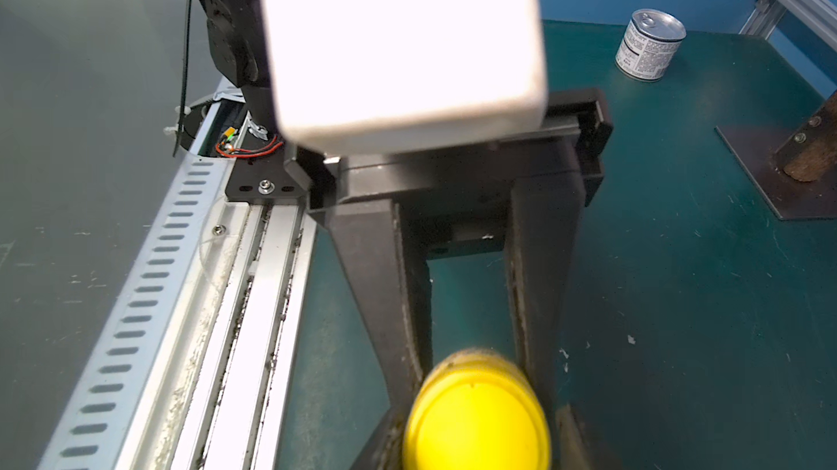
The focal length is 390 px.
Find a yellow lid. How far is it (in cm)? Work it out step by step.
Pixel: (476, 431)
Edges: (404, 444), (549, 444)
Apparent size = 549 - 404 = 145 px
True size ≈ 3.2 cm
Depth = focal length · true size / apparent size = 390 · 3.2 / 145 = 8.6 cm
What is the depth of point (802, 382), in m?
0.322
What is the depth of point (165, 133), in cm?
39.0
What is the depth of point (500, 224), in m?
0.148
